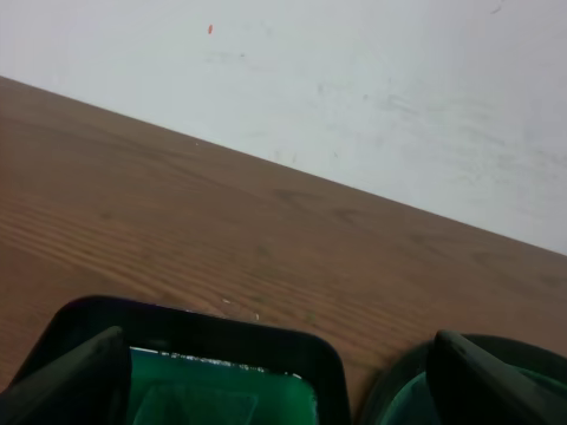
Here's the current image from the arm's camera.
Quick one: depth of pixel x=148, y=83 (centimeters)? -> 58.8
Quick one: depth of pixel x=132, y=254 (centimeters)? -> 36.2
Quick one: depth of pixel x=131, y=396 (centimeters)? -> 24.6
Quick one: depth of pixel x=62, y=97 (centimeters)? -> 61.9
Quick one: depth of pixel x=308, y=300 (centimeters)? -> 37.3
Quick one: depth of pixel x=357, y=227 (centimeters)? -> 51.9
